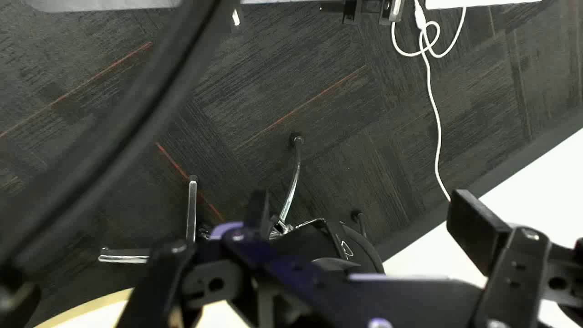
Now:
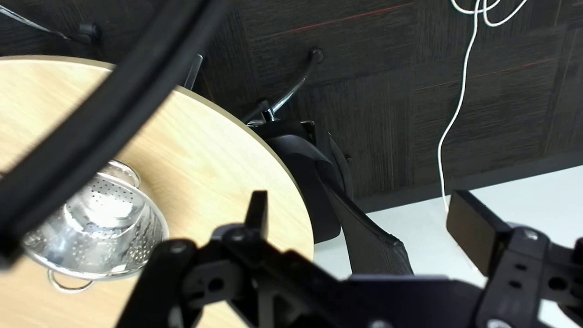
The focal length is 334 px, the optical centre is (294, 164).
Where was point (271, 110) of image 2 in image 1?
[280, 219]
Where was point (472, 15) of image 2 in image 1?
[420, 55]
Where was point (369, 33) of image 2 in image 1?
[336, 103]
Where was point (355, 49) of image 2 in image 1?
[329, 121]
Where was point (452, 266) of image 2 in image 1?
hidden
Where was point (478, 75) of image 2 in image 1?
[445, 99]
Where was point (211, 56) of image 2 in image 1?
[203, 177]
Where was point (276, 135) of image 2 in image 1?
hidden
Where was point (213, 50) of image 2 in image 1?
[203, 171]
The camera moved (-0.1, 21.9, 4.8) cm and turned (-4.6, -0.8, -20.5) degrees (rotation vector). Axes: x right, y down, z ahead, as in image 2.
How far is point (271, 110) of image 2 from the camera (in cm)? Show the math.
Same point in image 1: (280, 219)
Lens distortion: small
Corrected for the turn = (280, 219) rotated by (4.6, 0.8, 20.5) degrees = (271, 185)
Parallax in y = 185 − 110 = 75 px
Pixels from centre = 185 − 164 = 21 px
Depth = (focal length × move down − pixels from centre × move ahead) / parallax = (334 × 21.9 − 21 × 4.8) / 75 = (7314.6 − 100.8) / 75 = 7213.8 / 75 = 96.2 cm
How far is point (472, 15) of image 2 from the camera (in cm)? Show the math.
Same point in image 1: (420, 55)
Lens distortion: small
Corrected for the turn = (420, 55) rotated by (4.6, 0.8, 20.5) degrees = (464, 78)
Parallax in y = 78 − 15 = 63 px
Pixels from centre = 78 − 164 = -86 px
Depth = (focal length × move down − pixels from centre × move ahead) / parallax = (334 × 21.9 − (-86) × 4.8) / 63 = (7314.6 − (-412.8)) / 63 = 7727.4 / 63 = 122.7 cm
